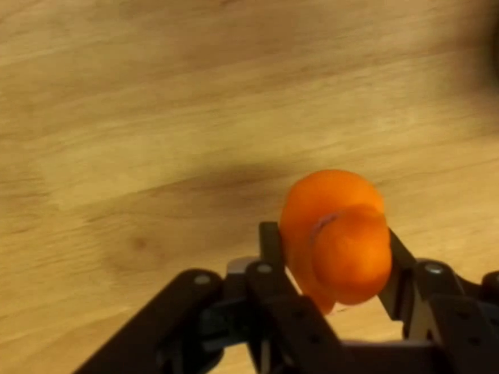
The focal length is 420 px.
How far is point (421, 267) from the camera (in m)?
0.126
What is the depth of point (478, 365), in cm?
7.9
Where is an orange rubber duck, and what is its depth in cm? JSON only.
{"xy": [332, 224], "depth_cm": 13.2}
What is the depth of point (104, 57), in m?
0.199
